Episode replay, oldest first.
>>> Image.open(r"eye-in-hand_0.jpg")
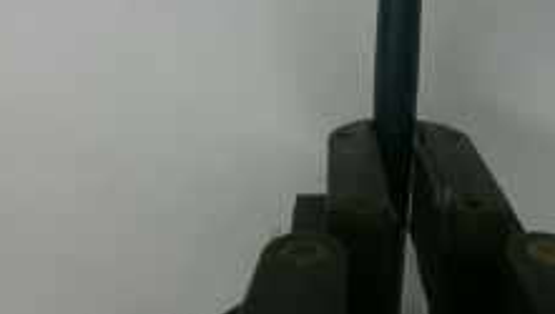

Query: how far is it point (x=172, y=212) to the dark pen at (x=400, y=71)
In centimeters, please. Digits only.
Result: 8.0
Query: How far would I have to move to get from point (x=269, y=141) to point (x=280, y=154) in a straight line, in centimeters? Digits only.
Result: 0.4
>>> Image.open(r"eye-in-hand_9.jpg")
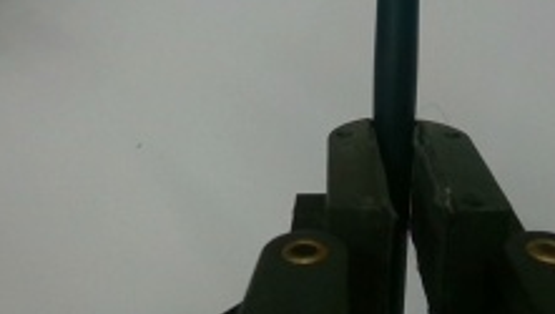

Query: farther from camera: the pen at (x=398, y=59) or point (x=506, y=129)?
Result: point (x=506, y=129)
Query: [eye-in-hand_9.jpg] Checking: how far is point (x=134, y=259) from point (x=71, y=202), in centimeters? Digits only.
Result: 3.9
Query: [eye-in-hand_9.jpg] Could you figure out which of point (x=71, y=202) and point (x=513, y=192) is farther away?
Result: point (x=71, y=202)
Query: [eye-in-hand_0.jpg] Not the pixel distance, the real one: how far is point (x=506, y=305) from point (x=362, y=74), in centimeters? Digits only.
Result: 7.4
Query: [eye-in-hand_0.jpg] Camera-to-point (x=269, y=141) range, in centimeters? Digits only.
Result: 13.4
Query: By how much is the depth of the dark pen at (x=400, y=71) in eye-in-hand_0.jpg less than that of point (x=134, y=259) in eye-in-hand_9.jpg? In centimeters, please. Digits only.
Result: 12.2
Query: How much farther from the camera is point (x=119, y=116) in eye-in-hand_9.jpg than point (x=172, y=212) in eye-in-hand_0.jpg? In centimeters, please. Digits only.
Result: 9.6
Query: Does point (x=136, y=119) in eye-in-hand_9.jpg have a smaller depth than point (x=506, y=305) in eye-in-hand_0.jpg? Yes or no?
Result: No.
